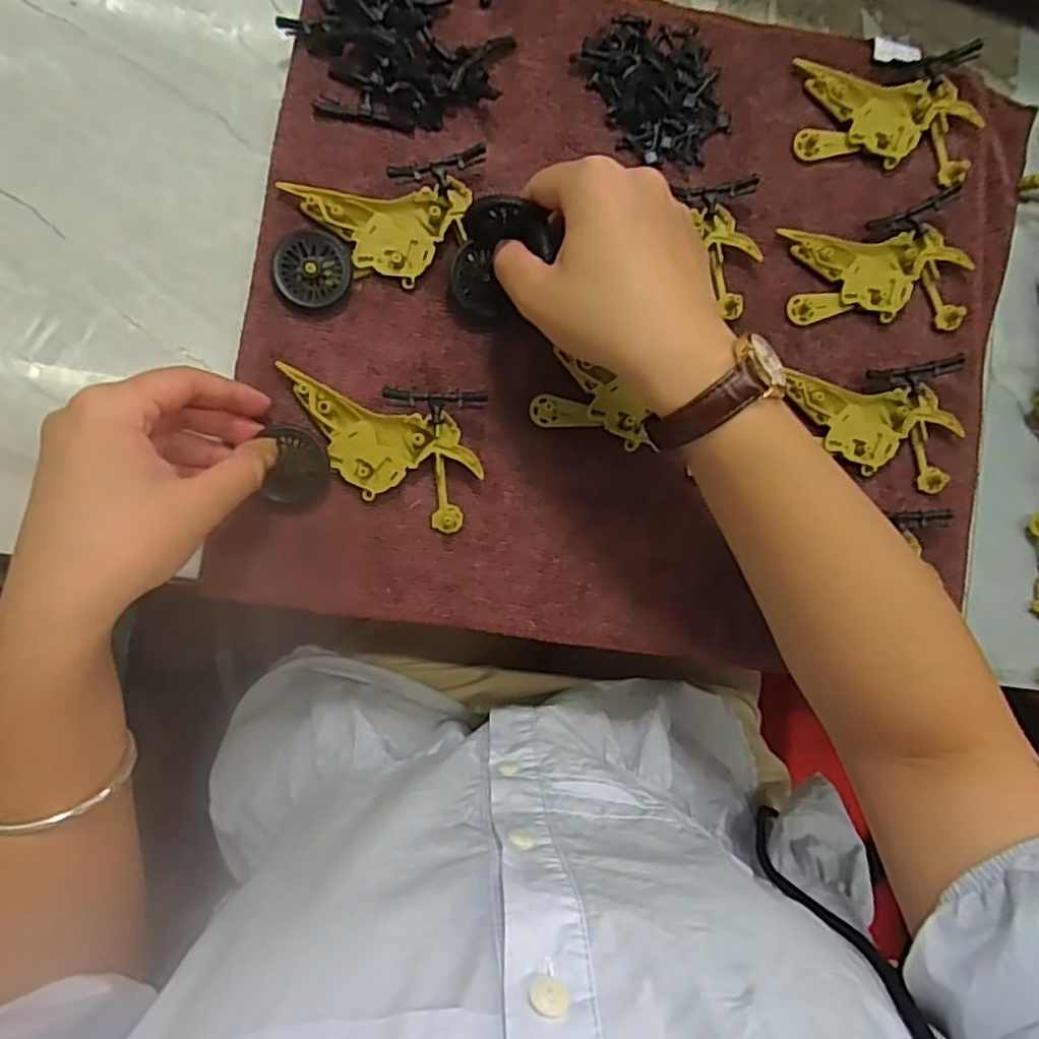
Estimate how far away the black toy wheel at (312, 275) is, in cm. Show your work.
Endpoints: (312, 227), (312, 312)
Physical size ≈ 4.1 cm
Size in the image = 312 − 227 = 85 px
Focal length ≈ 690 px
Depth = focal length × physical size / size in the image = 690 × 4.1 / 85 = 33.3 cm
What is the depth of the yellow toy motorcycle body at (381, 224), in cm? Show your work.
Endpoints: (276, 189), (486, 150)
Physical size ≈ 10.4 cm
Size in the image = √((486 − 276)² + (189 − 150)²) = 214 px
Depth = focal length × physical size / size in the image = 690 × 10.4 / 214 = 33.5 cm
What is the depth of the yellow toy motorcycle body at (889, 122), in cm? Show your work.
Endpoints: (810, 97), (983, 119)
Physical size ≈ 9.5 cm
Size in the image = √((983 − 810)² + (119 − 97)²) = 174 px
Depth = focal length × physical size / size in the image = 690 × 9.5 / 174 = 37.7 cm
